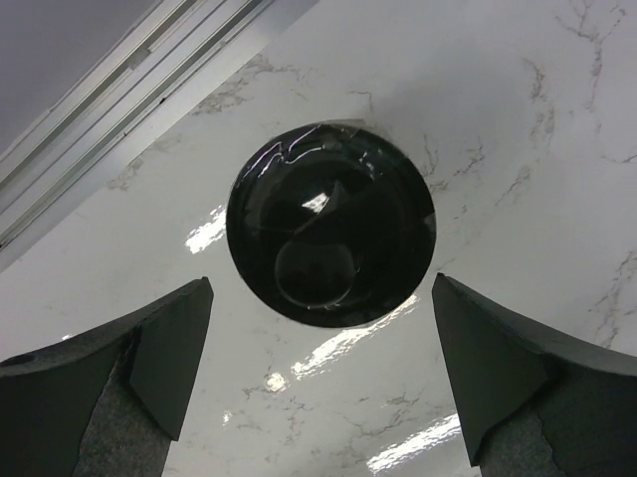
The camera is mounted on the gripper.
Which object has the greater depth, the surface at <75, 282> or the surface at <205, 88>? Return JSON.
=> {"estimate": "surface at <75, 282>"}
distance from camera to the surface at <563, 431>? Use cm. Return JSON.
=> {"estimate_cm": 6.6}
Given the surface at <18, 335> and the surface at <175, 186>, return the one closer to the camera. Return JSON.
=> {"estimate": "surface at <175, 186>"}
